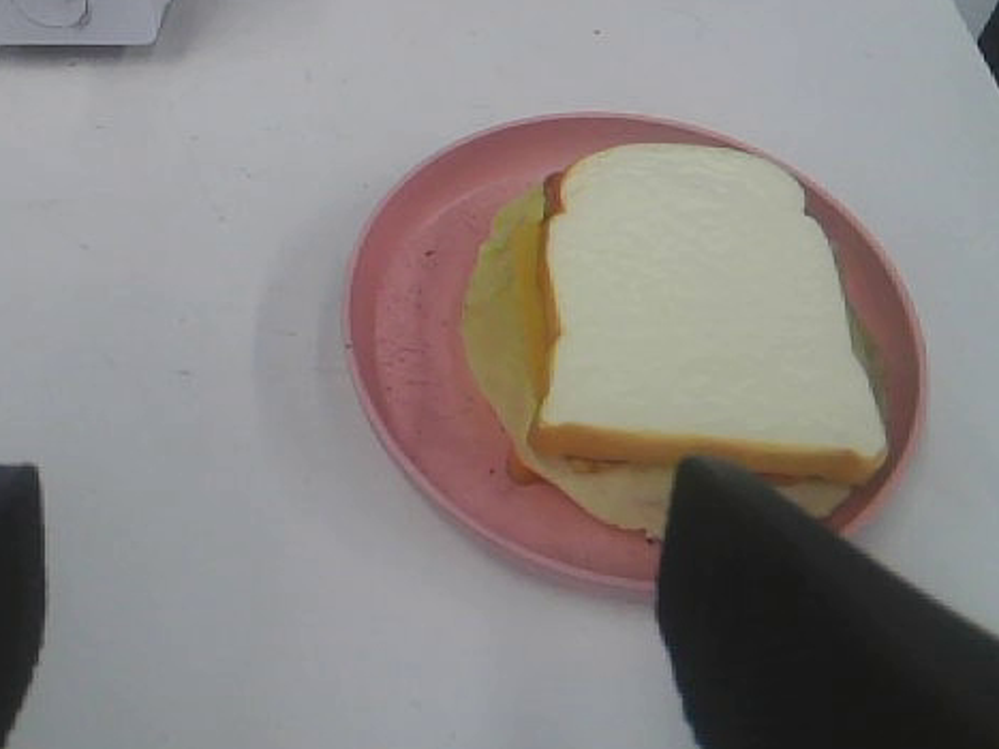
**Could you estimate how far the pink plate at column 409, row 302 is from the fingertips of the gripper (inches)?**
12.4in

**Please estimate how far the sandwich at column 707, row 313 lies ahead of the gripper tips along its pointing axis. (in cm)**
23.4cm

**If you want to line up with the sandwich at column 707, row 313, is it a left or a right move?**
Right

